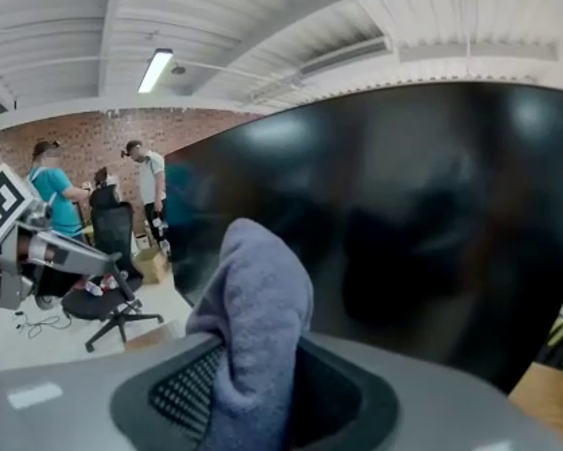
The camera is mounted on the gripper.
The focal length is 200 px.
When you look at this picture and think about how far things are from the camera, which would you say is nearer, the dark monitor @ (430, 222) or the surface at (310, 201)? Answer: The dark monitor @ (430, 222) is closer.
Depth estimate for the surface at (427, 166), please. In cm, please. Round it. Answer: About 12 centimeters.
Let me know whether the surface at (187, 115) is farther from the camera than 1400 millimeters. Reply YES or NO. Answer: YES
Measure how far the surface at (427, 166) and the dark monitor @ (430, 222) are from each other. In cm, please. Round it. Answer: ~4 centimeters
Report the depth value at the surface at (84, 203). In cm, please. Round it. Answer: Looks like 228 centimeters.
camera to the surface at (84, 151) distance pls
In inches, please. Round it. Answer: The surface at (84, 151) sits about 87 inches away.
